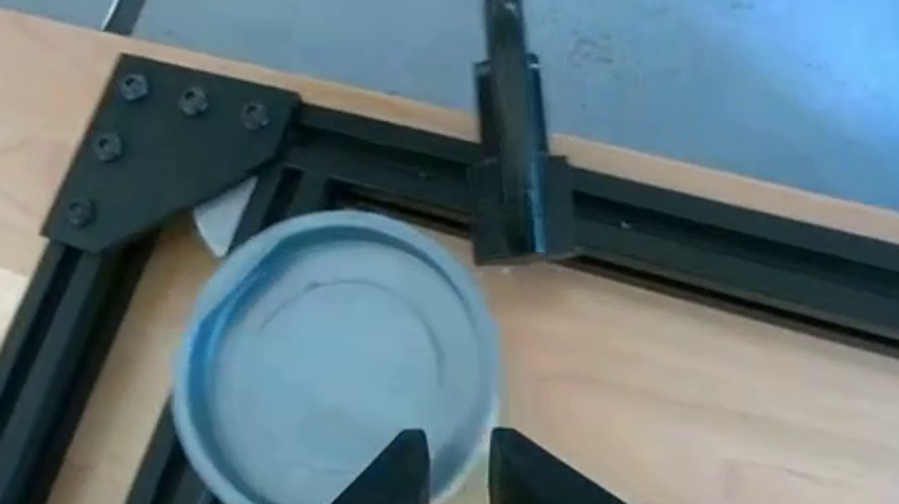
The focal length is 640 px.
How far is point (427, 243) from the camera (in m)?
0.129
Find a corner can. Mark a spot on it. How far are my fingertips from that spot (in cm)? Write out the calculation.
Where the fingertips would meet: pixel (452, 458), depth ≈ 11.0 cm
Corner can: pixel (328, 360), depth ≈ 13.2 cm
Ahead = object depth − fingertip depth = 13.2 − 11.0 = 2.2 cm
Right of the fingertips ≈ -2.3 cm
Down from the fingertips ≈ -1.6 cm
Total distance = √(ahead² + right² + down²) = √(2.2² + (-2.3)² + (-1.6)²) = 3.6 cm
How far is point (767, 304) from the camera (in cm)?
15.8
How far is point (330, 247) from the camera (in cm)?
13.5
